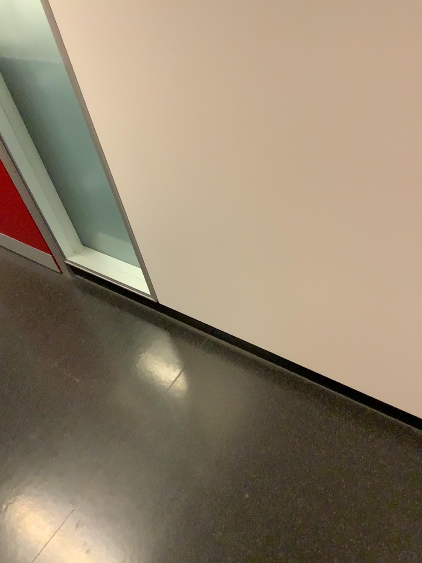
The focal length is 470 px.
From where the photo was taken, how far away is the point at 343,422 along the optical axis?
1244mm

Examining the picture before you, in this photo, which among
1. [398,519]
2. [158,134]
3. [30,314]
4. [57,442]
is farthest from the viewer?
[30,314]

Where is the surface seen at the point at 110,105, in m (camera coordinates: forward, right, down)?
(1.02, -0.22, -0.37)

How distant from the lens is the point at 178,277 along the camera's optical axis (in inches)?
53.5

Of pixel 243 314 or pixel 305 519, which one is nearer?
pixel 305 519

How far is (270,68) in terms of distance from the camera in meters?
0.74

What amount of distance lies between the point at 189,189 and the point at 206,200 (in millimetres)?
49

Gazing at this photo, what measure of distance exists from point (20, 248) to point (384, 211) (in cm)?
163

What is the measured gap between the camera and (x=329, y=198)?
2.77 ft

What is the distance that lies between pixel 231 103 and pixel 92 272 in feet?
3.61

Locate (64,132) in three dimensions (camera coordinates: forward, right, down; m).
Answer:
(1.39, -0.44, -0.43)

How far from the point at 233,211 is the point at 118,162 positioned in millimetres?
330

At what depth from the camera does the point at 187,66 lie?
828mm

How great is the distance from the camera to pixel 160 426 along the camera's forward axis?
133 centimetres

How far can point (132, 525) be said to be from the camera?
1148 millimetres

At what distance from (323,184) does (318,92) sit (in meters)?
0.17

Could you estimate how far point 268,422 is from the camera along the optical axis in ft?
4.21

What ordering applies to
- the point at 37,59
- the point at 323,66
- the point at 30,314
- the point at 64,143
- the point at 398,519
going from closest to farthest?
the point at 323,66 < the point at 398,519 < the point at 37,59 < the point at 64,143 < the point at 30,314

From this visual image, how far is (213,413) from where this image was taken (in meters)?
1.33

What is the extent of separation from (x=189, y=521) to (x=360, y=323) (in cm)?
63

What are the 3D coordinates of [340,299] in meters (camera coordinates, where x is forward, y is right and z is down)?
(1.01, 0.28, 0.05)

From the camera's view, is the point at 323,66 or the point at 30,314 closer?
the point at 323,66

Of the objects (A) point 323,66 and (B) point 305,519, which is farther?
(B) point 305,519
